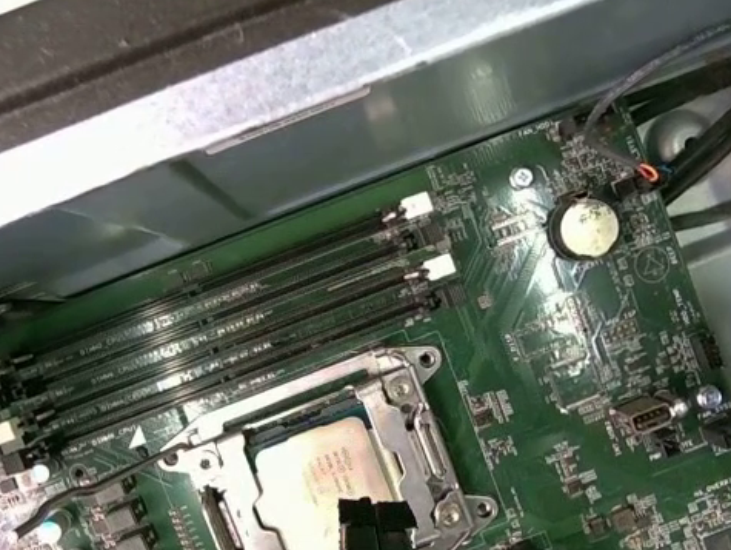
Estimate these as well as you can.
depth of the cpu cover near (213, 518)
No need to be exact. Spell it out.
twenty centimetres
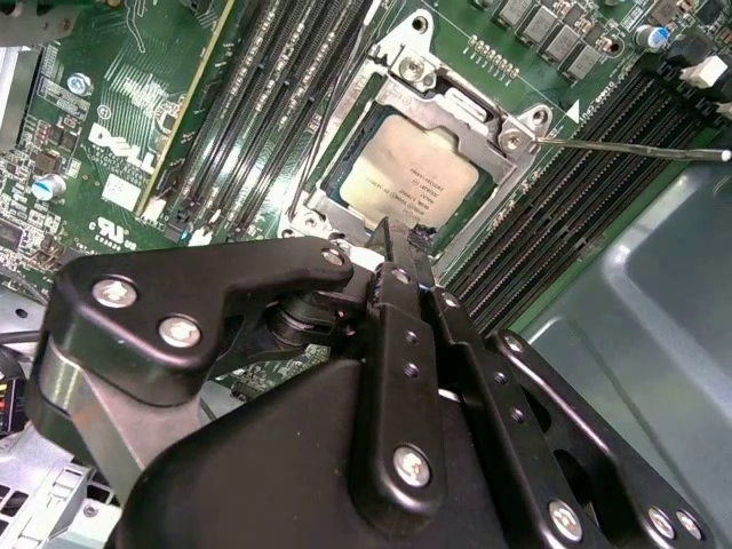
depth of the cpu cover near (456, 105)
No need to be exact. Spell it out.
sixteen centimetres
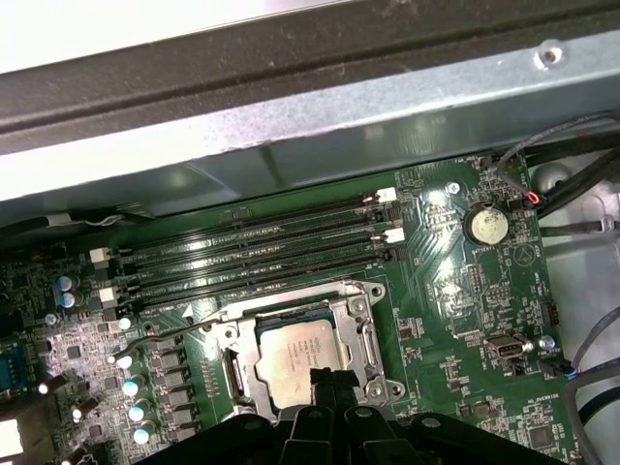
depth of the coin battery near (484, 227)
No need to be exact. Spell it out.
twenty centimetres
